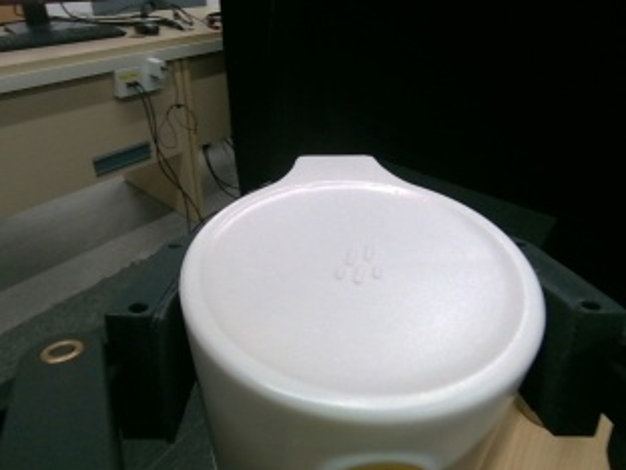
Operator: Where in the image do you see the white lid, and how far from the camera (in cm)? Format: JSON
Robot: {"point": [364, 286], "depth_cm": 7}
